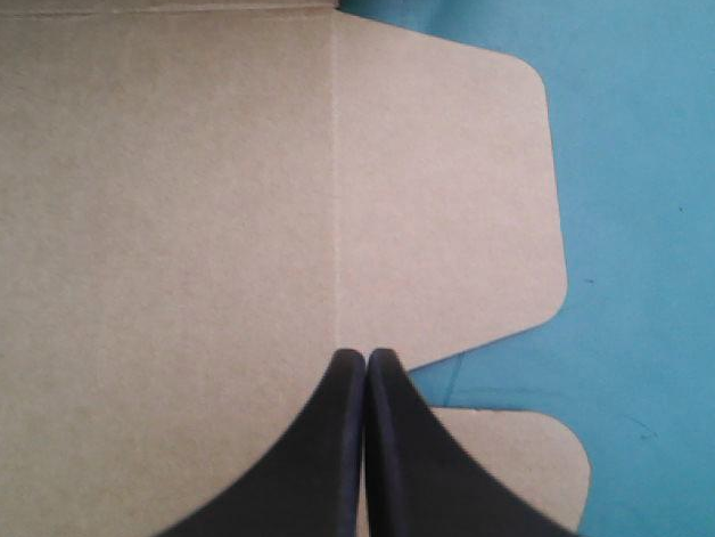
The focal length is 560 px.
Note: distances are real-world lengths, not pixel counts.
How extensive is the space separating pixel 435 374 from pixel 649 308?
9.5 centimetres

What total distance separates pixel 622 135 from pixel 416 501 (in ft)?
0.78

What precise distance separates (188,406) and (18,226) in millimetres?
113

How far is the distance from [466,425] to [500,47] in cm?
17.4

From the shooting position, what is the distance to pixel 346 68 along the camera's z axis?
0.869ft

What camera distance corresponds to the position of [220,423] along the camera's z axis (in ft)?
0.78

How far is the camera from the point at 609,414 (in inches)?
9.21

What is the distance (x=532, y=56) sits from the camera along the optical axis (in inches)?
10.38

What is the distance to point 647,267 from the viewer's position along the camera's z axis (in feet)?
0.80

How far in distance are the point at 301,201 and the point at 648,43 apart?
180 mm

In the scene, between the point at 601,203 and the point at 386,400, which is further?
the point at 601,203

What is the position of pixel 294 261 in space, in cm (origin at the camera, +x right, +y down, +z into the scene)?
(-2.8, -0.3, 24.9)

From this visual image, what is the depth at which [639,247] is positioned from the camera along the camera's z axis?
24.6cm

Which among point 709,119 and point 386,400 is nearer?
point 386,400

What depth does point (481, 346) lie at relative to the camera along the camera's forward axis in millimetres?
240

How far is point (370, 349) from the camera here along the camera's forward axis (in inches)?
9.47

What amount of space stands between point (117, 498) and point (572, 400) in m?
0.19

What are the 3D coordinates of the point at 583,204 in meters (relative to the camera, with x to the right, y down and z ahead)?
(0.101, -0.028, 0.250)

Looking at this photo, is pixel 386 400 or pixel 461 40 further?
pixel 461 40

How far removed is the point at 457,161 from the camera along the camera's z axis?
25.5 cm

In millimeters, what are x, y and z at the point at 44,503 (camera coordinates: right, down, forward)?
(-125, 94, 232)
